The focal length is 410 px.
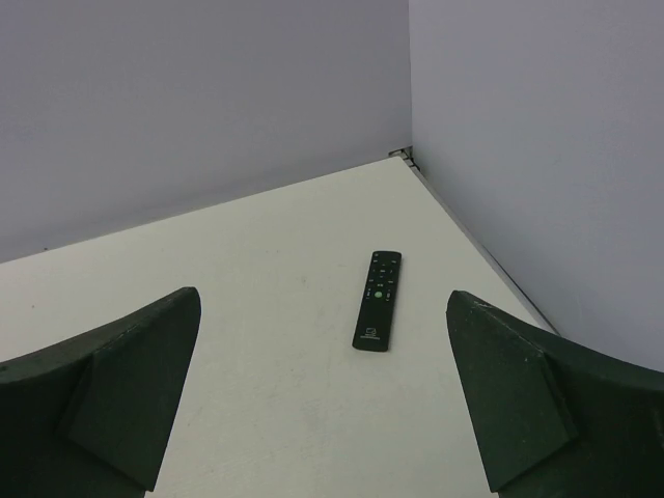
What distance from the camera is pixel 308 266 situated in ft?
1.853

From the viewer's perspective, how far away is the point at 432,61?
2.061 feet

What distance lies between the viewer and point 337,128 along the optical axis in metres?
0.743

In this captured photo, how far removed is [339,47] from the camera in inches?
25.82

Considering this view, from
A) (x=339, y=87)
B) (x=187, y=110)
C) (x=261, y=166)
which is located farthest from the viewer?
(x=261, y=166)

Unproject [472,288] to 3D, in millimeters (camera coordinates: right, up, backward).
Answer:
(172, -50, -491)

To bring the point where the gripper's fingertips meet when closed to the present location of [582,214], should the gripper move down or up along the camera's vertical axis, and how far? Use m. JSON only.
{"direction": "up", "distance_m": 0.051}

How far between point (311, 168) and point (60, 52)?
42.3 centimetres

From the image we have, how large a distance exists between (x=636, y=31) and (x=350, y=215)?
407 mm

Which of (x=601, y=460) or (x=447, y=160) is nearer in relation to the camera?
(x=601, y=460)

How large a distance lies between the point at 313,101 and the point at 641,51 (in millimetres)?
494

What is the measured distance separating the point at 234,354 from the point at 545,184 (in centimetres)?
39.4

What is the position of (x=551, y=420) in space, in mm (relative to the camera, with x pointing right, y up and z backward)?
(44, -34, -80)

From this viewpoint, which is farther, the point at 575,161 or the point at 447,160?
the point at 447,160

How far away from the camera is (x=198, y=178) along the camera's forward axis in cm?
74.0

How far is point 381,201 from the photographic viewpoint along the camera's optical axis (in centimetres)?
65.0

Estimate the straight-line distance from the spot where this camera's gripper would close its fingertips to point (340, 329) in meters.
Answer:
0.336

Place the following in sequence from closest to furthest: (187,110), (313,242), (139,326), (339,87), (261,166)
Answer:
(139,326)
(313,242)
(187,110)
(339,87)
(261,166)

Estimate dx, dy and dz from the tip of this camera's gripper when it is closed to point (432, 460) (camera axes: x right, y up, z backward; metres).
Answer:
(0.092, -0.167, -0.206)

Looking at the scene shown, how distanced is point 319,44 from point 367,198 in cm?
25.7

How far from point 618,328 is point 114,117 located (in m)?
0.718

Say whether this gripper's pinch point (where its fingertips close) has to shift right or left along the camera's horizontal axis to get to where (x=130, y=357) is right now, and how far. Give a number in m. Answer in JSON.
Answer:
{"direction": "left", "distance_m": 0.045}

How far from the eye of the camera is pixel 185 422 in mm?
417

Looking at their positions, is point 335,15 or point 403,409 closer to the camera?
point 403,409

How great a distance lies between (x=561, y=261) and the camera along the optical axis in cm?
44.3

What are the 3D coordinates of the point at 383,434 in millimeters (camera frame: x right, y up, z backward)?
(50, -174, -378)

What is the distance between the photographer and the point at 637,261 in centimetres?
34.2
